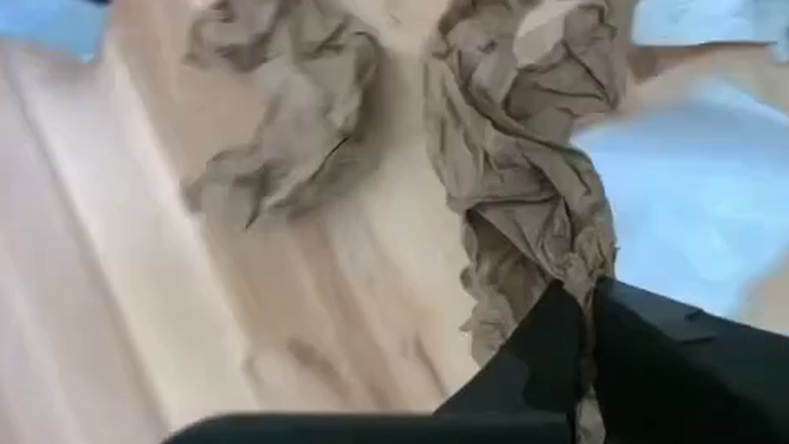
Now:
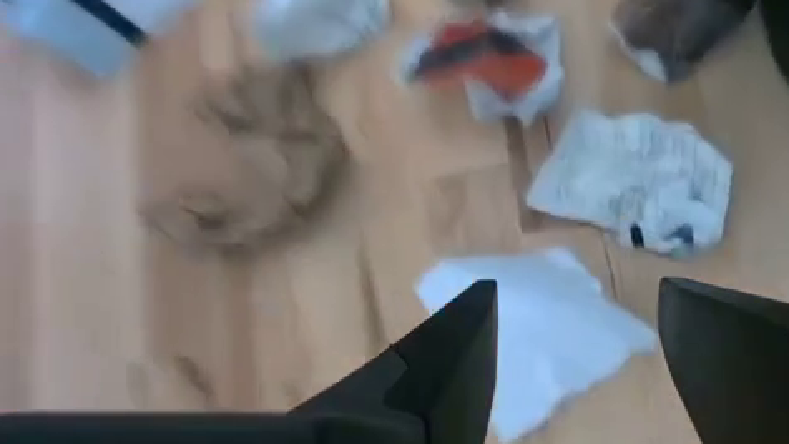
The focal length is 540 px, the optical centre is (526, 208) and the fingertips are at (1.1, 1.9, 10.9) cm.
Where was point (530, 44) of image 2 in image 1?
out of view
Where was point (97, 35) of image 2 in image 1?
[62, 7]
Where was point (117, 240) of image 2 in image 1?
[177, 235]
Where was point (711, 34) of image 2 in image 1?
out of view
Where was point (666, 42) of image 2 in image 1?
out of view
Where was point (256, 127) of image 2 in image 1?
[264, 50]
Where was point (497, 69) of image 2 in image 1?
out of view
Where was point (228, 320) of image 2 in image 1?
[320, 289]
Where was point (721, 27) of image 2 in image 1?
out of view
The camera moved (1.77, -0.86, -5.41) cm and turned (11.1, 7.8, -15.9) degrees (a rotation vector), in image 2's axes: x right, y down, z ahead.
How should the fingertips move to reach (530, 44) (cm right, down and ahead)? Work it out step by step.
Same point in image 1: out of view, so can't triangulate
Depth by eye ≈ 22.3 cm
Right of the camera = (x - centre x) × depth / focal length = (530 - 526) × 22.3 / 540 = 0.2 cm
Down from the camera = (y - centre y) × depth / focal length = (44 - 208) × 22.3 / 540 = -6.8 cm
Offset = (right, down, depth) - fingertips = (0.2, -6.8, 22.3) - (1.1, 1.9, 10.9) = (-0.9, -8.7, 11.4) cm
Would the fingertips close on that exact spot? no
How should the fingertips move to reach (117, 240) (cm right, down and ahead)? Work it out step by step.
Same point in image 1: (177, 235)
Lens distortion: small
With the camera's turn undone = (177, 235) rotated by (-11.1, -7.8, 15.9) degrees = (49, 229)
Disparity in x = 49 - 117 = -68 px
Pixels from centre = 49 - 526 = -477 px
Depth = (focal length × move right - pixels from centre × move ahead) / disparity = (540 × 1.77 - (-477) × (-5.41)) / (-68) = (955.8 - 2580.57) / (-68) = -1624.77 / (-68) = 23.9 cm
Right of the camera ≈ -18.4 cm
Down from the camera ≈ 1.4 cm
Offset = (right, down, depth) - fingertips = (-18.4, 1.4, 23.9) - (1.1, 1.9, 10.9) = (-19.5, -0.5, 13.0) cm
Would the fingertips close on that exact spot? no
